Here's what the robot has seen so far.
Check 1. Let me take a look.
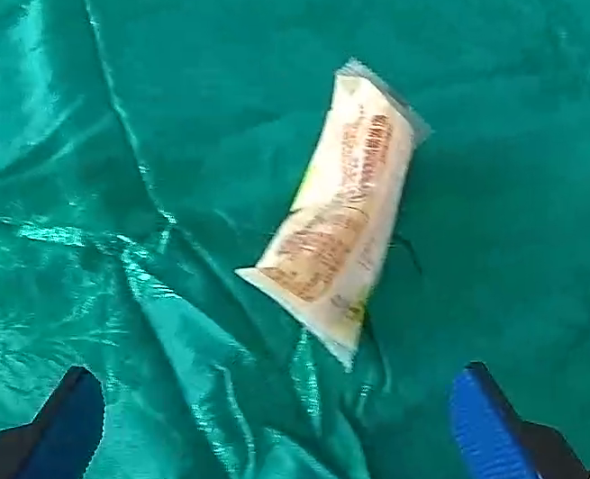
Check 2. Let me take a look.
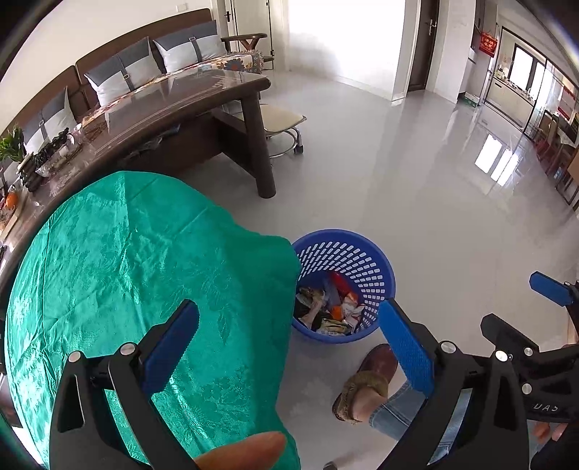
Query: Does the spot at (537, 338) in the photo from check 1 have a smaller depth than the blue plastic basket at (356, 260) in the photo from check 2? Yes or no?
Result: Yes
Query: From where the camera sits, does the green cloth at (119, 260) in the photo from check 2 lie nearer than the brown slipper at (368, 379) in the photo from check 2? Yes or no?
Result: Yes
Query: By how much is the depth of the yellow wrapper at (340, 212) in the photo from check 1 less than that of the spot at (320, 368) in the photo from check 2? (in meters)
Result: 0.40 metres
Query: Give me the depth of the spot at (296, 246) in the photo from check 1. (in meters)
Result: 0.15 metres
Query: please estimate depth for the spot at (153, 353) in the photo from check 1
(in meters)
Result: 0.15 metres
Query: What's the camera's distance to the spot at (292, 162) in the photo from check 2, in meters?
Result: 1.04 metres
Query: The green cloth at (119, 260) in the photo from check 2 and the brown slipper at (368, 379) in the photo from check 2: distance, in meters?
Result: 0.56 metres
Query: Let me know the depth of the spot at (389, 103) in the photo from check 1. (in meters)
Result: 0.18 metres
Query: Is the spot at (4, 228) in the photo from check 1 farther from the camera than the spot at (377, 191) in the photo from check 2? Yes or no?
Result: No
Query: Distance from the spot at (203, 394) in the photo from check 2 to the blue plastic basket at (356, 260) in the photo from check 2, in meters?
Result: 0.48 metres
